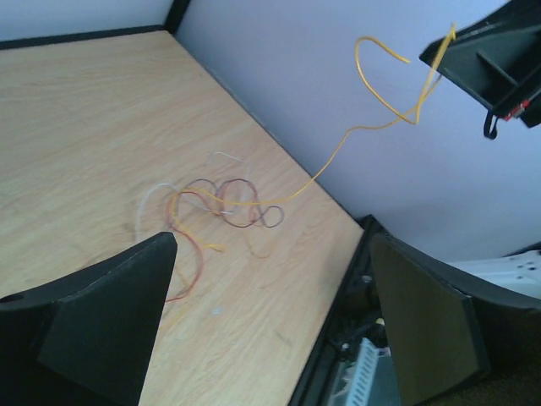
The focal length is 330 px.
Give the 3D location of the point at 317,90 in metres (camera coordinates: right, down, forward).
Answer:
(0.112, -0.272, 0.792)

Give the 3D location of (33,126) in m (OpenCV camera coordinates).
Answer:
(-0.353, -0.115, 0.487)

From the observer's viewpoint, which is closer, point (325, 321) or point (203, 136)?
point (325, 321)

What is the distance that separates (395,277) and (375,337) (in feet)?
1.927

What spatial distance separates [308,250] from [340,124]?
328mm

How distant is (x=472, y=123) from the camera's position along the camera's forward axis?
678 mm

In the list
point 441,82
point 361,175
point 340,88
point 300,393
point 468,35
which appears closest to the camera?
point 468,35

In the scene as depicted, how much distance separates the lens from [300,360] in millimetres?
538

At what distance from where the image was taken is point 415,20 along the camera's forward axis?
0.638 meters

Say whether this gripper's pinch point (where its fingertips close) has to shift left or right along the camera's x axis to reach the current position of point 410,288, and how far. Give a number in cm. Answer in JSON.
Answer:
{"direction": "right", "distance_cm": 5.1}

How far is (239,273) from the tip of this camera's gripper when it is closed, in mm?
425

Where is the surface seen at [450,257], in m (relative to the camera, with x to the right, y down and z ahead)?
(0.464, 0.139, 0.851)

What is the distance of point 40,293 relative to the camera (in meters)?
0.078

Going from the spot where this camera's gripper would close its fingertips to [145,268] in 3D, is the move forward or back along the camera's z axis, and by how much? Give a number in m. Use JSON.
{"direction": "back", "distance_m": 0.035}

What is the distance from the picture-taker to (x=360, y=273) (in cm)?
73.1

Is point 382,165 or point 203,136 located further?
point 382,165

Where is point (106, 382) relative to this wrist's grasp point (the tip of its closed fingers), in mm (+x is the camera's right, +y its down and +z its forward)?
(-39, 31, -60)

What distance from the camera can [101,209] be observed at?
481 millimetres

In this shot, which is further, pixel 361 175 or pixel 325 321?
pixel 361 175

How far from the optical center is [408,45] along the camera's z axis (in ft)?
2.175

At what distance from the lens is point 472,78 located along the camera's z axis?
0.825 feet

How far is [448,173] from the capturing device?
29.54 inches

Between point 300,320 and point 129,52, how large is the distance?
2.093 ft

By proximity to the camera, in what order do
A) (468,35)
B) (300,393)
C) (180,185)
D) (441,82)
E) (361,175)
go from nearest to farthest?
(468,35) → (300,393) → (180,185) → (441,82) → (361,175)

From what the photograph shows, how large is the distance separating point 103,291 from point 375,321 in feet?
1.989

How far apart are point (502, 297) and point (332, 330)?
0.569 metres

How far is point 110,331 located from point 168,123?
2.003 ft
